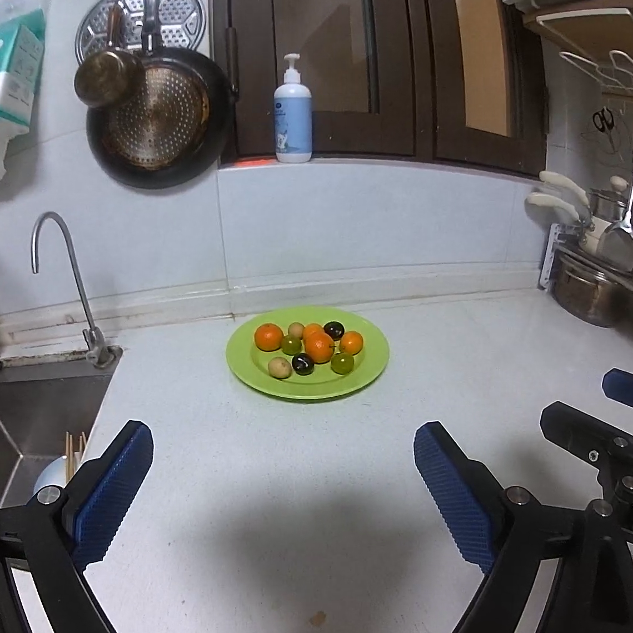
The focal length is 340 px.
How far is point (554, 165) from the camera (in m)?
0.564
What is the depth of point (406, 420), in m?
0.354
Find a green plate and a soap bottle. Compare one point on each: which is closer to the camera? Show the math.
Green plate: pixel (365, 381), depth ≈ 39.0 cm
Soap bottle: pixel (293, 114), depth ≈ 45.3 cm
Compare the depths: 39.0 < 45.3
Closer to the camera: green plate
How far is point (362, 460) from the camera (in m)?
0.313
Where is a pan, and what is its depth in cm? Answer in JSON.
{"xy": [157, 120], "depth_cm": 38.8}
